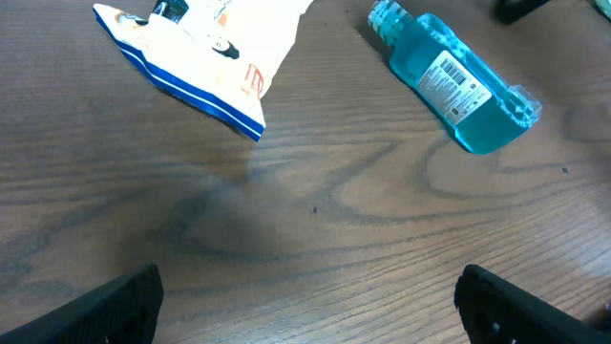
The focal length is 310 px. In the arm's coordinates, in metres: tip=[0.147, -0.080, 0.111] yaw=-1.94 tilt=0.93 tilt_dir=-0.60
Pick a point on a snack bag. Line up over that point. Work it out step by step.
Snack bag: at (208, 47)
Where the gripper would land: (252, 300)
Error right in the picture ≈ -0.047 m
Error up in the picture ≈ 0.138 m
Picture right, in the arm's axes = (cos(yaw), sin(yaw)) = (cos(-1.94), sin(-1.94)) = (-0.361, -0.933)
Picture up, in the arm's axes = (-sin(yaw), cos(yaw)) = (0.933, -0.361)
Move = error right × picture right + error up × picture up = -0.047 × (-0.361, -0.933) + 0.138 × (0.933, -0.361) = (0.146, -0.006) m
Target = tip + move = (0.147, -0.080) + (0.146, -0.006) = (0.293, -0.086) m
Length of the move = √(0.146² + (-0.006)²) = 0.146 m
Lined up before moving (within 0.02 m)? 0.146 ≥ 0.02, so no
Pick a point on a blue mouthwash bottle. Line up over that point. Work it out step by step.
Blue mouthwash bottle: at (487, 111)
Where the gripper would land: (252, 300)
Error right in the picture ≈ 0.187 m
Error up in the picture ≈ 0.155 m
Picture right, in the arm's axes = (cos(yaw), sin(yaw)) = (cos(-1.94), sin(-1.94)) = (-0.361, -0.933)
Picture up, in the arm's axes = (-sin(yaw), cos(yaw)) = (0.933, -0.361)
Move = error right × picture right + error up × picture up = 0.187 × (-0.361, -0.933) + 0.155 × (0.933, -0.361) = (0.077, -0.230) m
Target = tip + move = (0.147, -0.080) + (0.077, -0.230) = (0.224, -0.310) m
Length of the move = √(0.077² + (-0.230)²) = 0.243 m
Lined up before moving (within 0.02 m)? 0.243 ≥ 0.02, so no
